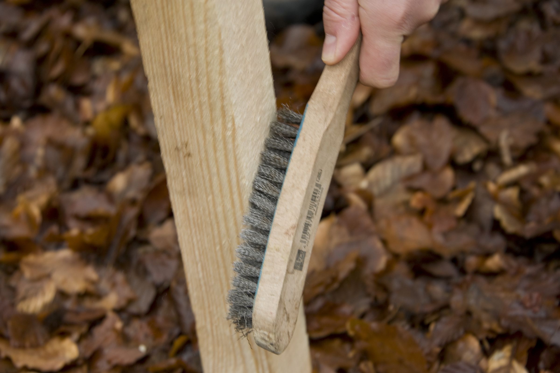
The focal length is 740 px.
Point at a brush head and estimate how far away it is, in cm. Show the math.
Position in the image: (261, 217)
Opposite edges: (236, 328), (286, 108)
Span in the image = sqrt((286 - 236)^2 + (328 - 108)^2) = 226 px
Real span ≈ 13.4 cm
Depth = focal length * real span / span in the image = 740 * 13.4 / 226 = 43.9 cm
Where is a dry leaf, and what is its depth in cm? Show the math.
Position in the image: (60, 270)
Opposite edges: (21, 260), (97, 279)
Span in the image = sqrt((97 - 21)^2 + (279 - 260)^2) = 78 px
Real span ≈ 6.6 cm
Depth = focal length * real span / span in the image = 740 * 6.6 / 78 = 62.6 cm
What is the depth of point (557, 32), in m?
0.74
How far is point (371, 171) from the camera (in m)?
0.68
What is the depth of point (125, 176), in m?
0.72
